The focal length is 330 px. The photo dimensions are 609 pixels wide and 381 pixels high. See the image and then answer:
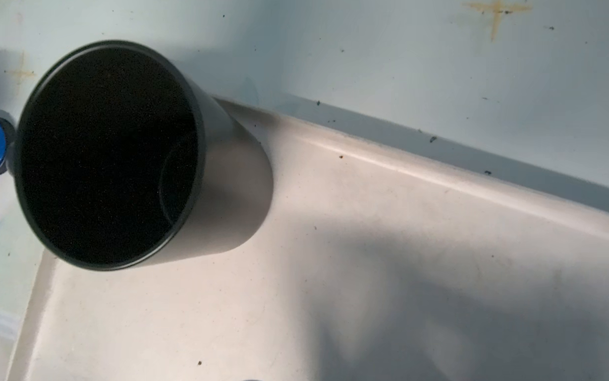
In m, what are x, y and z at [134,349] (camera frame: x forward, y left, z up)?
(0.215, 0.117, -0.103)

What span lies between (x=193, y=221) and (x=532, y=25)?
0.21 meters

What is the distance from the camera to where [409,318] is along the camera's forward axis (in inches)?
7.48

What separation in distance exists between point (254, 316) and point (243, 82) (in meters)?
0.14

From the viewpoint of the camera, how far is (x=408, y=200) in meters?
0.20

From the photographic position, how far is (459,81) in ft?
0.67

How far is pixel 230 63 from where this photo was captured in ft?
0.75

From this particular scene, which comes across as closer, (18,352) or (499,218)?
(499,218)

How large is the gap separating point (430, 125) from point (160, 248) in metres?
0.16

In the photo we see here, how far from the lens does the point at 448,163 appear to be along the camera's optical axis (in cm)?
19.8

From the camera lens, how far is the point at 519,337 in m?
0.18

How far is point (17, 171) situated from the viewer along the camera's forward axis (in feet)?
0.42

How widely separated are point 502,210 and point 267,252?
0.14 meters

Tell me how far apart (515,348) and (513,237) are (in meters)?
0.06

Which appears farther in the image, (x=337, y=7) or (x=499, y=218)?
(x=337, y=7)

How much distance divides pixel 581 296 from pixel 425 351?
0.275 ft

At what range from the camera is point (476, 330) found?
184 millimetres

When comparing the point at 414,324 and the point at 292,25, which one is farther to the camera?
the point at 292,25

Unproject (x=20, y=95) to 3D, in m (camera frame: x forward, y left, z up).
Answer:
(0.255, 0.219, 0.068)

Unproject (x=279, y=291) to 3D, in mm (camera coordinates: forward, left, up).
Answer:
(203, 16, -60)

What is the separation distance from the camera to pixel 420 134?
203mm
